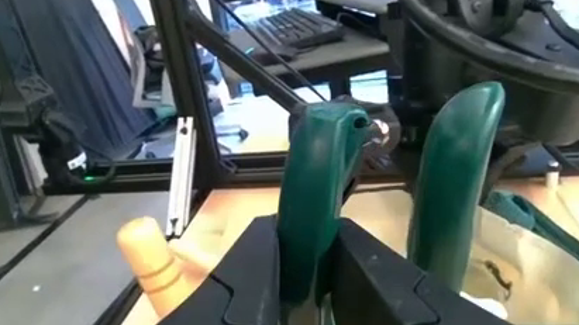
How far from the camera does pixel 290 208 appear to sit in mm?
94

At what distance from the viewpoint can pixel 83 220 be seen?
7.945 feet

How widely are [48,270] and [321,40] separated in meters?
1.697

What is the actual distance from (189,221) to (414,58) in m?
0.402

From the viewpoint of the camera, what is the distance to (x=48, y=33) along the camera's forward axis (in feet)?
7.914

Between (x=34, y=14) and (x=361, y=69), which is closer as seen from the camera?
(x=361, y=69)

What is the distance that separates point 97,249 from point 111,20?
1572 millimetres

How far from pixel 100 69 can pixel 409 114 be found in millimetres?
2876

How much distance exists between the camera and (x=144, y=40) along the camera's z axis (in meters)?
2.669

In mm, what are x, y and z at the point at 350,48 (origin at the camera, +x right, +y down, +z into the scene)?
(136, -260, 1044)

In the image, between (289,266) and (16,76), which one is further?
(16,76)

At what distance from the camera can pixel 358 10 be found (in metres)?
1.088

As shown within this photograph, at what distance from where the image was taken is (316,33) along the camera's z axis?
1093 mm

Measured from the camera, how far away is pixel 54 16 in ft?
8.111

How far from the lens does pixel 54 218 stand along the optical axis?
248.7 centimetres

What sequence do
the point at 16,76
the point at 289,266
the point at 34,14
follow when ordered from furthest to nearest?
the point at 34,14
the point at 16,76
the point at 289,266

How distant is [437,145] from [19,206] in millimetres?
2921

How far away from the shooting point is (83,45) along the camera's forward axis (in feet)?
8.722

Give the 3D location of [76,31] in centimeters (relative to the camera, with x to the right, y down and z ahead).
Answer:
(-126.3, -77.8, 262.3)

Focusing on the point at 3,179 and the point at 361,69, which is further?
the point at 3,179

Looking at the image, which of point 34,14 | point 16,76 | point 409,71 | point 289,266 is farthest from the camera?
point 34,14

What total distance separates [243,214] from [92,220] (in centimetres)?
210.9

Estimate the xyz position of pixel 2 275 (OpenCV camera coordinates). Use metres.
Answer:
(-1.336, 0.524, 2.043)
